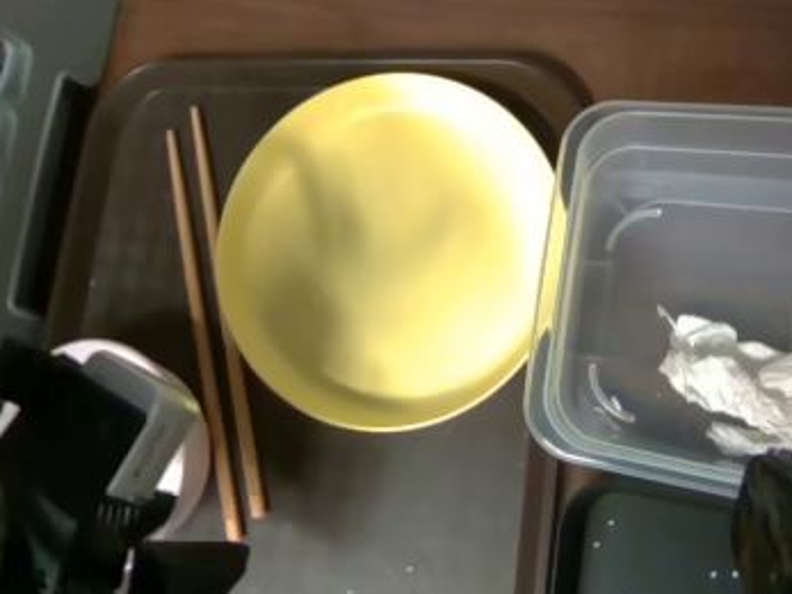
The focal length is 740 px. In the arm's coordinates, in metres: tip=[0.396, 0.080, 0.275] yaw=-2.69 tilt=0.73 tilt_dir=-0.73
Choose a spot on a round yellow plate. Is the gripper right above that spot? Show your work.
Round yellow plate: at (382, 229)
Where the gripper would land: (548, 452)
Offset right in the image ≈ -0.082 m
Offset up in the image ≈ 0.114 m
Image right, in the arm's axes = (cos(yaw), sin(yaw)) = (cos(-2.69), sin(-2.69)) = (-0.900, -0.436)
Image up, in the arm's axes = (-sin(yaw), cos(yaw)) = (0.436, -0.900)
Move = offset right × image right + offset up × image up = -0.082 × (-0.900, -0.436) + 0.114 × (0.436, -0.900) = (0.124, -0.067) m
Target = tip + move = (0.396, 0.080) + (0.124, -0.067) = (0.520, 0.013) m
Distance to move = √(0.124² + (-0.067)²) = 0.141 m
Lined up (within 0.02 m)? 0.141 ≥ 0.02, so no
